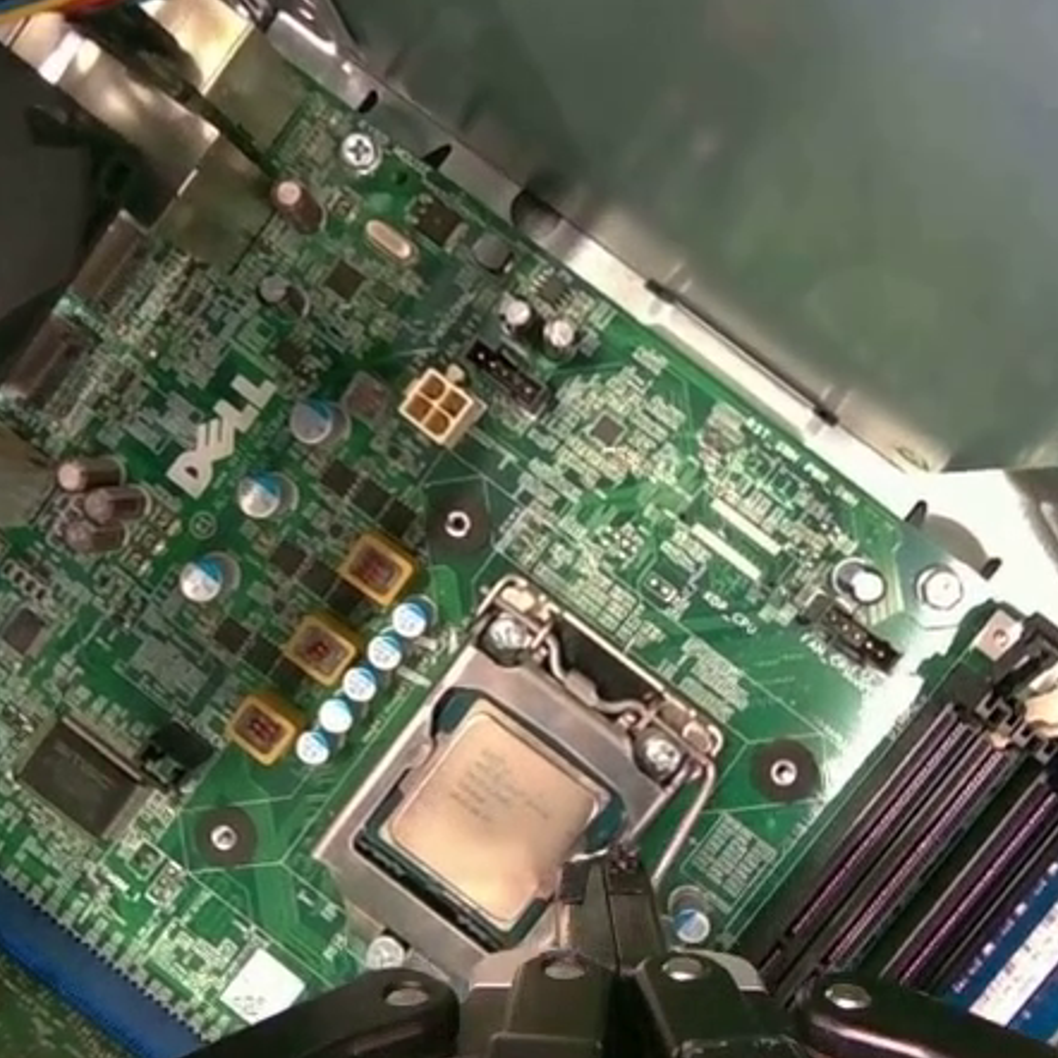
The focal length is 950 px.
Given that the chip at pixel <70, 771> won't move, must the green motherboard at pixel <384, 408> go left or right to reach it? left
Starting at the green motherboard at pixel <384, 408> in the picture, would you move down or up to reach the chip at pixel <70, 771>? down
